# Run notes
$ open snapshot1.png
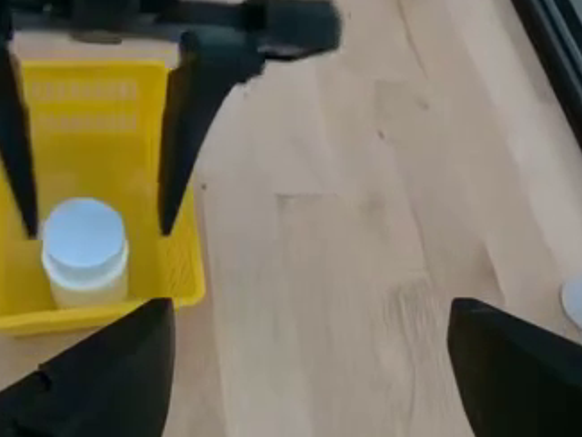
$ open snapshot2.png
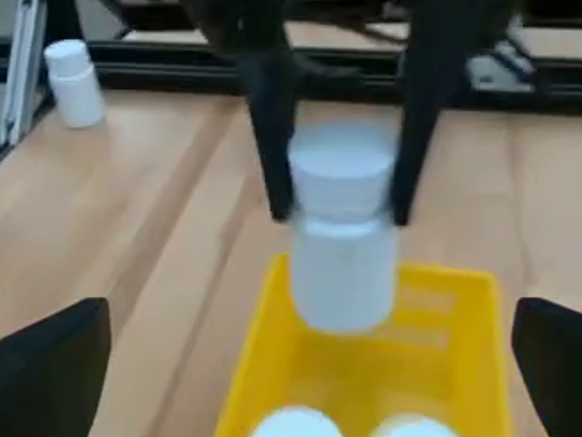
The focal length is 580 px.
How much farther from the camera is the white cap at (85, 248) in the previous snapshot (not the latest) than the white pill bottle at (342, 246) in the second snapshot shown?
7.2 cm
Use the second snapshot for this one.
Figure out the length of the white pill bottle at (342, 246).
about 7.1 cm
